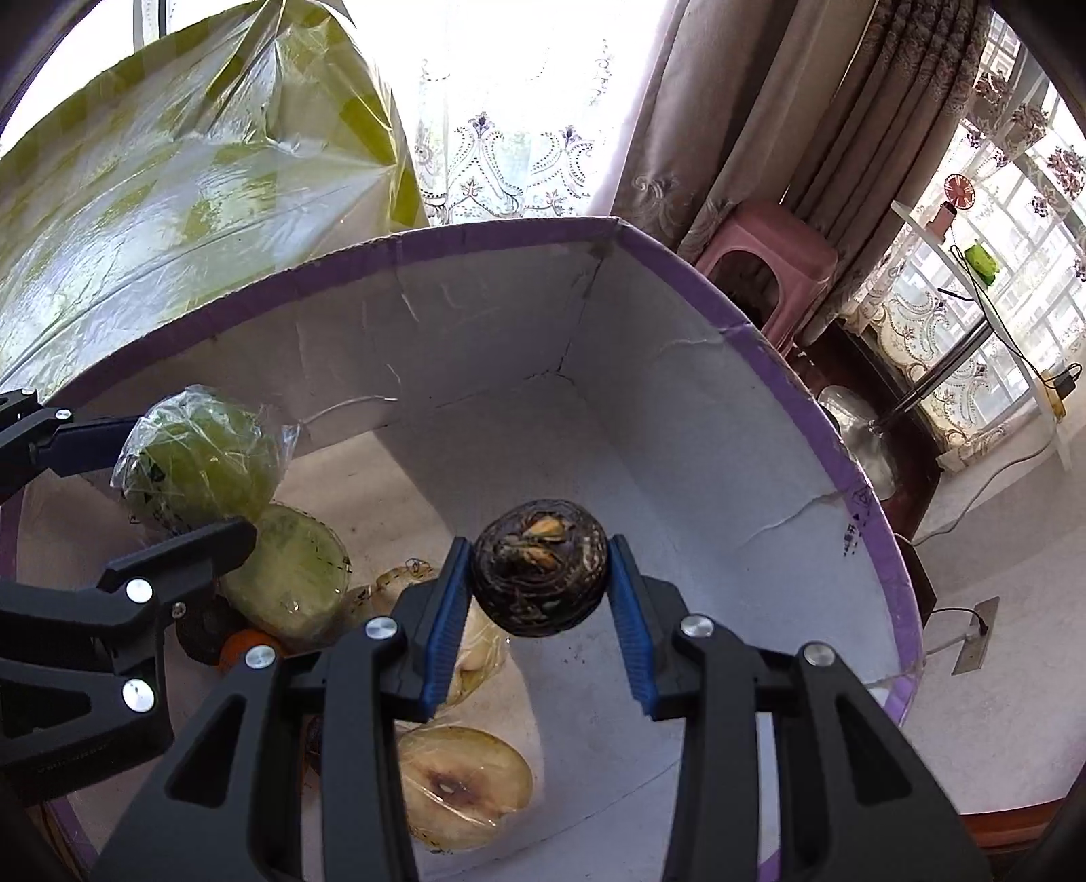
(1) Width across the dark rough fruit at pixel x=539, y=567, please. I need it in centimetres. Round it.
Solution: approximately 4 centimetres
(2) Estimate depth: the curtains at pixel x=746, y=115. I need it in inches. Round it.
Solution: approximately 22 inches
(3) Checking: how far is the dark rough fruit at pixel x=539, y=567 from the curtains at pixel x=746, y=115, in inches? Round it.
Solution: approximately 37 inches
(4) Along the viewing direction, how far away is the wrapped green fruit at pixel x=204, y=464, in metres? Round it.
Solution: approximately 0.09 metres
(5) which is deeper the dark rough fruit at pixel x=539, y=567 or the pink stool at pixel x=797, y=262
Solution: the pink stool
